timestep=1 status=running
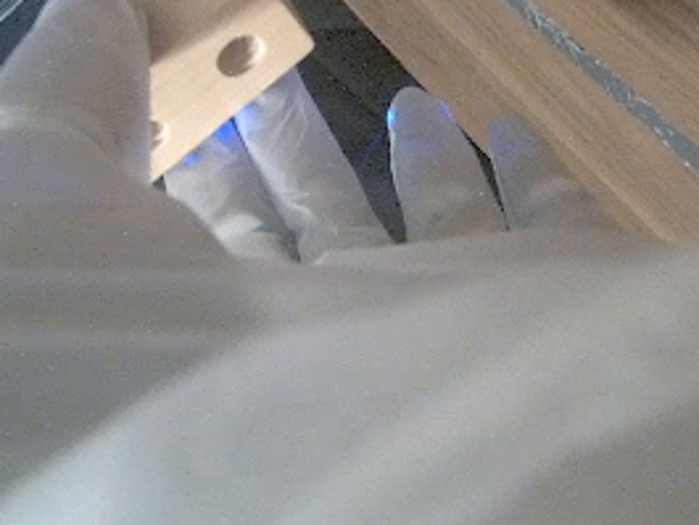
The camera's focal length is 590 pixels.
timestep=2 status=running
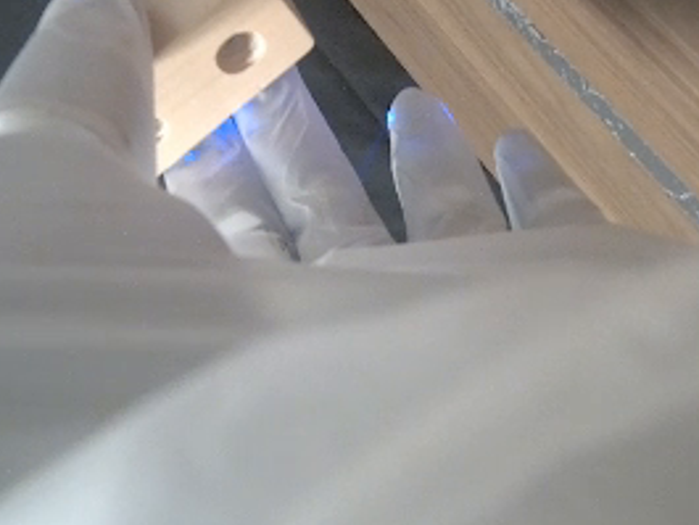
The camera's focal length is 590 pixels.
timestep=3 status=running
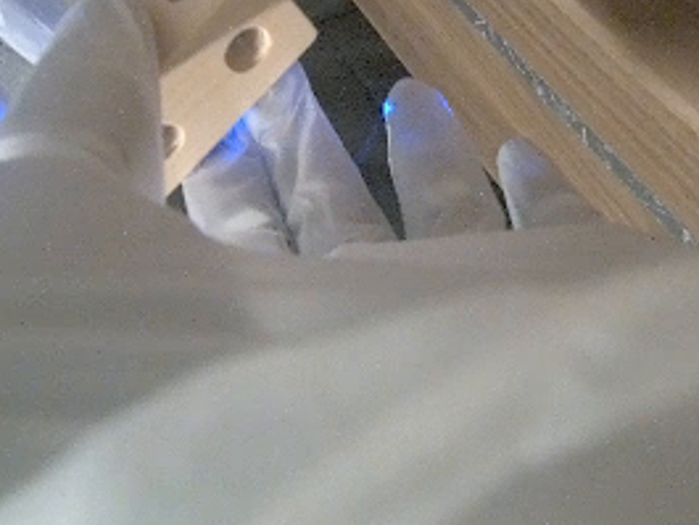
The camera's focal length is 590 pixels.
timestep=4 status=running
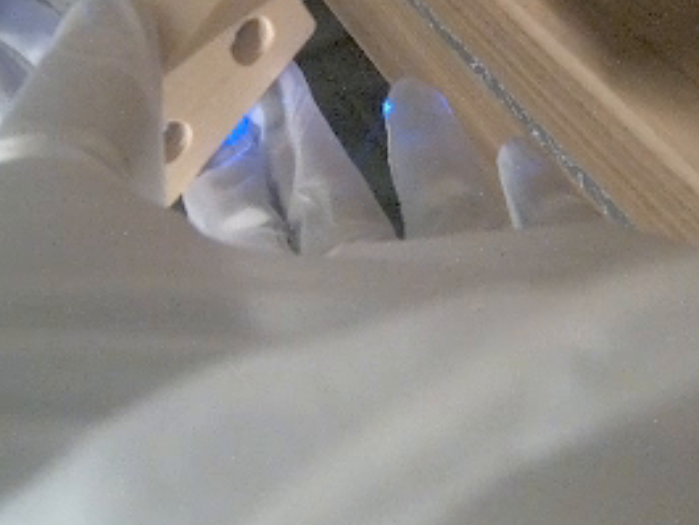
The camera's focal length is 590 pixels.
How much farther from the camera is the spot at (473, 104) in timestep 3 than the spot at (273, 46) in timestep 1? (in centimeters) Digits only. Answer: 33.1
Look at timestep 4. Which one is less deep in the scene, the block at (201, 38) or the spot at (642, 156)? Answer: block at (201, 38)
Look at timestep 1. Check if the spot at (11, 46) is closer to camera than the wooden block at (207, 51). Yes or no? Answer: No
